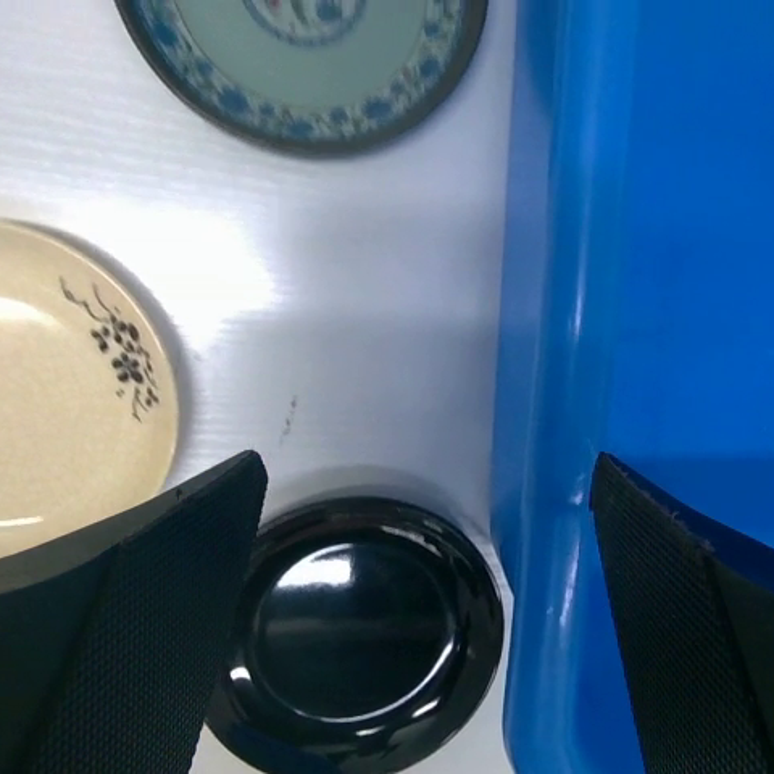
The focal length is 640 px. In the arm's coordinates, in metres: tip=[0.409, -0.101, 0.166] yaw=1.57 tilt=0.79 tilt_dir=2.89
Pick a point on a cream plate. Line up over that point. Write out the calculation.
Cream plate: pixel (31, 387)
Where the gripper would land: (359, 389)
Offset right in the image ≈ -0.138 m
Offset up in the image ≈ 0.004 m
Image right, in the arm's axes = (cos(yaw), sin(yaw)) = (cos(1.57), sin(1.57)) = (0.001, 1.000)
Image up, in the arm's axes = (-sin(yaw), cos(yaw)) = (-1.000, 0.001)
Move = offset right × image right + offset up × image up = -0.138 × (0.001, 1.000) + 0.004 × (-1.000, 0.001) = (-0.004, -0.138) m
Target = tip + move = (0.409, -0.101) + (-0.004, -0.138) = (0.405, -0.239) m
Distance to move = √((-0.004)² + (-0.138)²) = 0.138 m
Lined up already (within 0.02 m)? 0.138 ≥ 0.02, so no
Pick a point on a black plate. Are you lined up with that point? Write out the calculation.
Black plate: pixel (357, 629)
Where the gripper would land: (359, 389)
Offset right in the image ≈ -0.003 m
Offset up in the image ≈ -0.119 m
Image right, in the arm's axes = (cos(yaw), sin(yaw)) = (cos(1.57), sin(1.57)) = (0.001, 1.000)
Image up, in the arm's axes = (-sin(yaw), cos(yaw)) = (-1.000, 0.001)
Move = offset right × image right + offset up × image up = -0.003 × (0.001, 1.000) + (-0.119) × (-1.000, 0.001) = (0.119, -0.003) m
Target = tip + move = (0.409, -0.101) + (0.119, -0.003) = (0.528, -0.104) m
Distance to move = √(0.119² + (-0.003)²) = 0.119 m
Lined up (within 0.02 m)? 0.119 ≥ 0.02, so no
